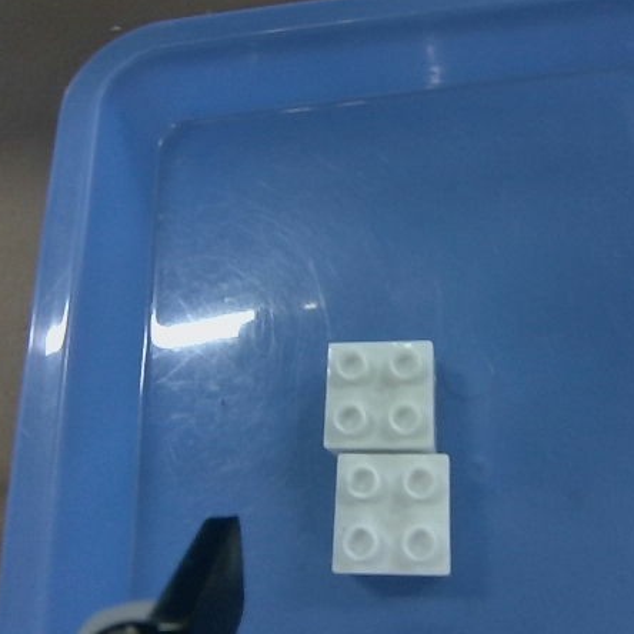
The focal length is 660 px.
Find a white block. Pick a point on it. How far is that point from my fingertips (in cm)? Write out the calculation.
Where the fingertips would meet: at (440, 530), depth ~ 16.0 cm
White block: at (390, 494), depth ~ 18.5 cm
Forward = object depth - fingertip depth = 18.5 - 16.0 = 2.5 cm
Right of the fingertips ~ -1.2 cm
Down from the fingertips ~ -0.1 cm
Distance = sqrt(forward**2 + right**2 + down**2) = sqrt(2.5**2 + (-1.2)**2 + (-0.1)**2) = 2.8 cm
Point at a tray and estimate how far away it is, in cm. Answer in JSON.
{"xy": [567, 176], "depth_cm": 23.8}
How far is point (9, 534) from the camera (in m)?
0.179
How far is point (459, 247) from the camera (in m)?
0.232
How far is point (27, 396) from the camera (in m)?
0.194
